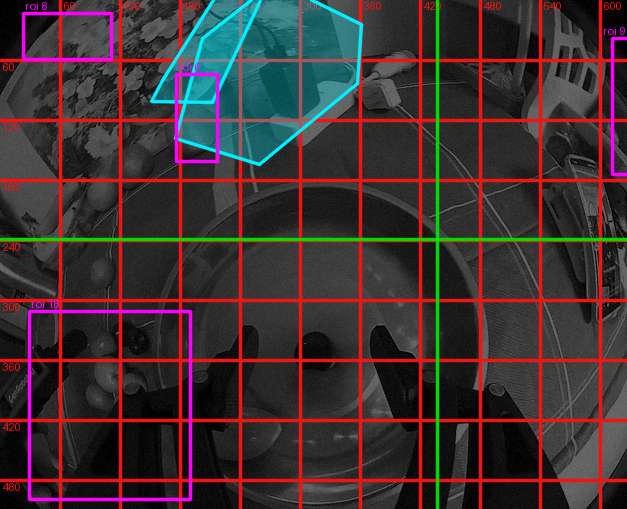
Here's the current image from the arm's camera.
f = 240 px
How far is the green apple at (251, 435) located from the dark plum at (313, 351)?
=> The distance is about 6.8 cm.
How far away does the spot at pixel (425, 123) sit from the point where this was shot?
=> Looks like 22.1 cm.
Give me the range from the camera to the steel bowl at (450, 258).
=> Depth: 13.2 cm.
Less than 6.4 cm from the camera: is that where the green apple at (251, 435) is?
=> No.
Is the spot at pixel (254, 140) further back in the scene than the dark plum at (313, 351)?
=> Yes.
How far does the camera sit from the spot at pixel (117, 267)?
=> The spot at pixel (117, 267) sits about 23.6 cm away.
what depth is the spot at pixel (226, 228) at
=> Somewhere near 18.2 cm.
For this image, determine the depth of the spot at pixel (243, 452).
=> 11.3 cm or so.
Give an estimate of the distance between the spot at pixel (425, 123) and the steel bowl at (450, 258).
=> My estimate is 19.1 cm.
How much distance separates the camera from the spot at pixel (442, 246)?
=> Roughly 13.6 cm from the viewpoint.
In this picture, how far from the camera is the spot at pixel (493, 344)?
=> 13.1 cm, roughly.
